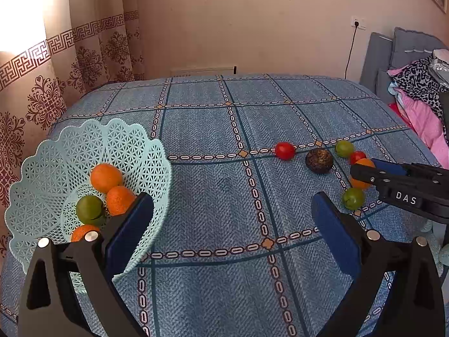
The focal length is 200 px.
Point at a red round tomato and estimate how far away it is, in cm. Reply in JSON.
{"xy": [285, 150], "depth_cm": 26.2}
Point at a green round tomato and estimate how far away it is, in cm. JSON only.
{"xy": [353, 197], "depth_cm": 19.8}
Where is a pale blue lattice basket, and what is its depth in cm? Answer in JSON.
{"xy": [142, 159], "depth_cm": 21.8}
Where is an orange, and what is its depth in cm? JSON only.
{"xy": [105, 177], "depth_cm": 18.6}
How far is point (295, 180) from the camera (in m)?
0.244
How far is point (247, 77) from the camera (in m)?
0.486
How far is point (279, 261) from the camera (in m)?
0.163
